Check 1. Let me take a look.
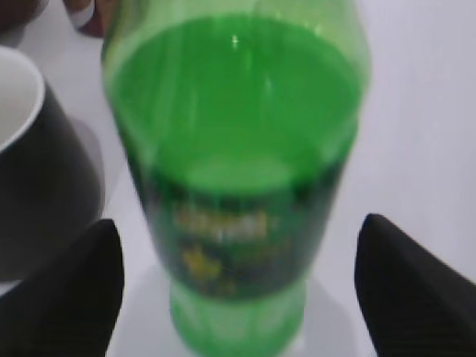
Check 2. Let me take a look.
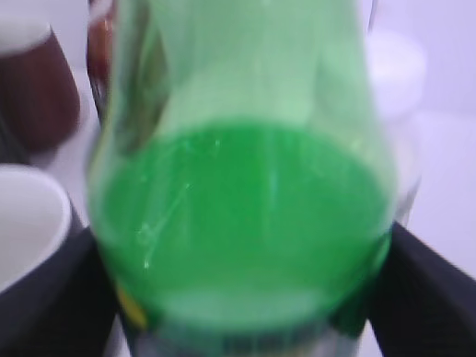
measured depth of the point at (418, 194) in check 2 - 275 mm
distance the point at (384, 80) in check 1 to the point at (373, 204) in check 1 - 97 mm
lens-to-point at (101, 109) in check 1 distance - 282 mm
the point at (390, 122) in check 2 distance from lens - 334 mm
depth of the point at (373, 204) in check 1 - 241 mm
